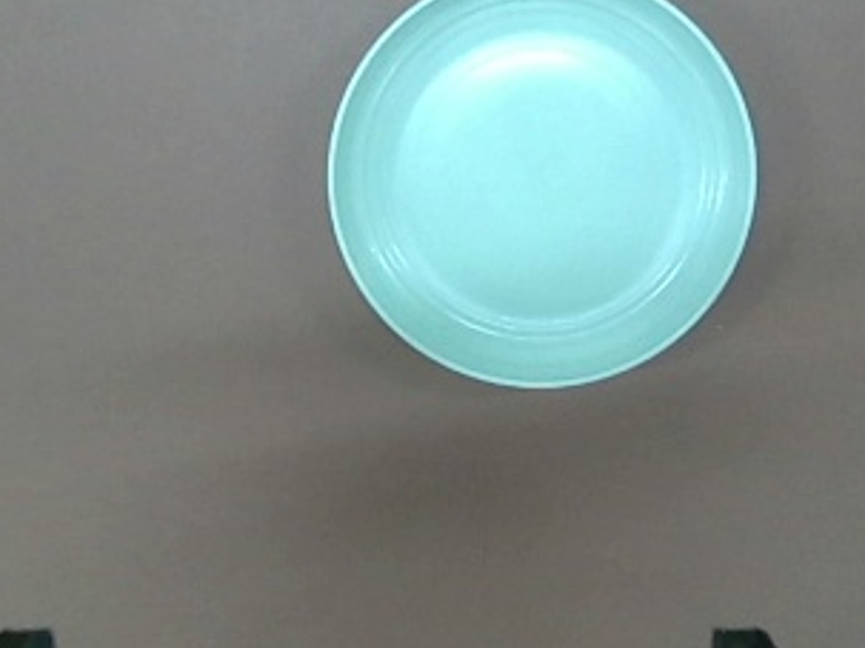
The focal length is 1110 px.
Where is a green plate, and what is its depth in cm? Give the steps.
Position in the image: (546, 158)
Edges: (391, 326), (692, 25)
Apparent size = √((692 - 391)² + (326 - 25)²) = 426 px
Actual size ≈ 19.6 cm
Distance from the camera = focal length · actual size / apparent size = 1110 · 19.6 / 426 = 51.1 cm
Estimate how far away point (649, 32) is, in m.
0.512
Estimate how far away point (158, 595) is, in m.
0.574
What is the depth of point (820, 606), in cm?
56.5
